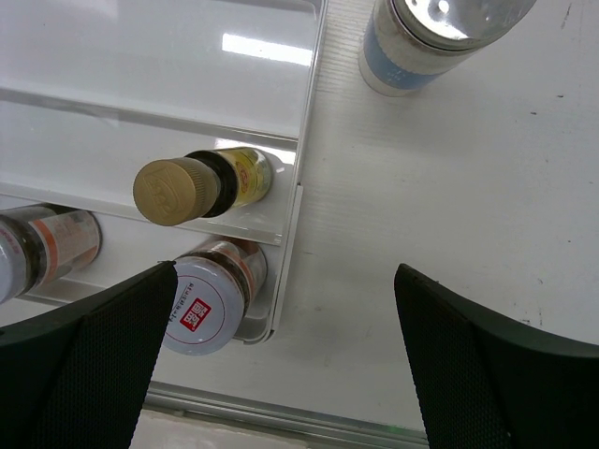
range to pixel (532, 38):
0.27 meters
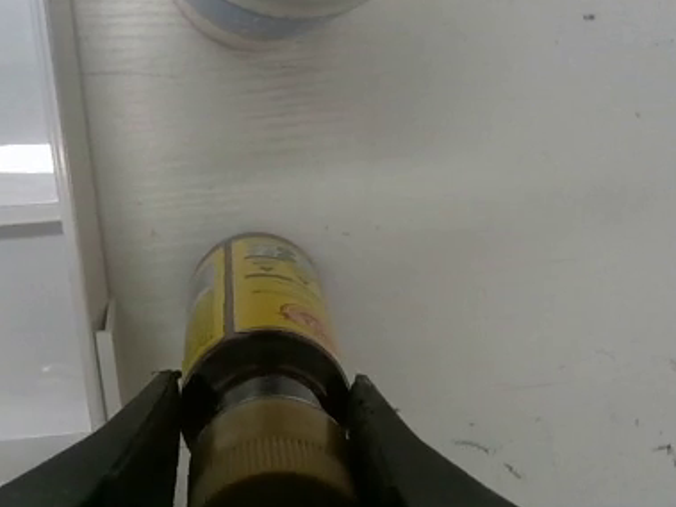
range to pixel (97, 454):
0.10 meters
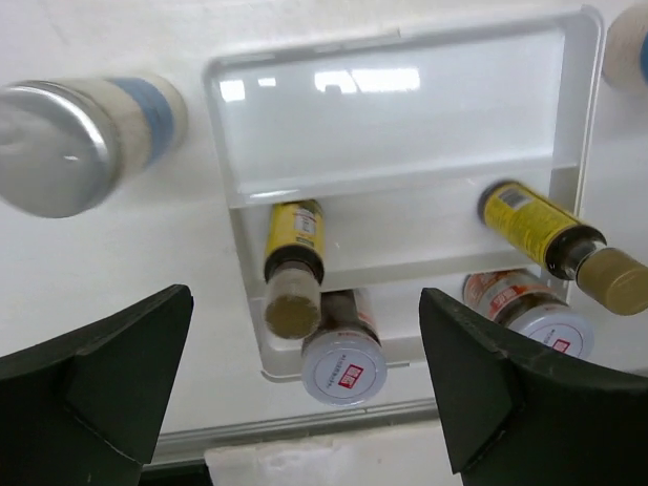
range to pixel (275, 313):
0.20 meters
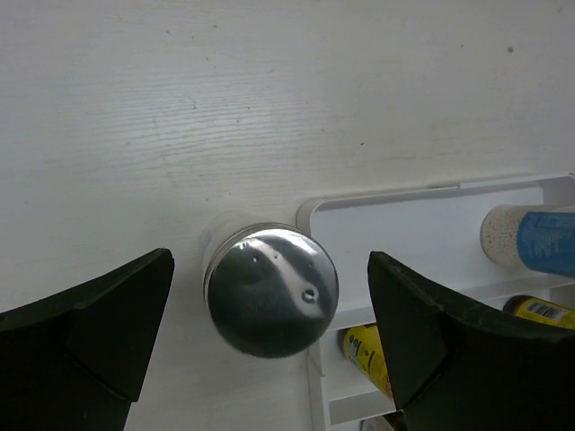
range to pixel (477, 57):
0.34 meters
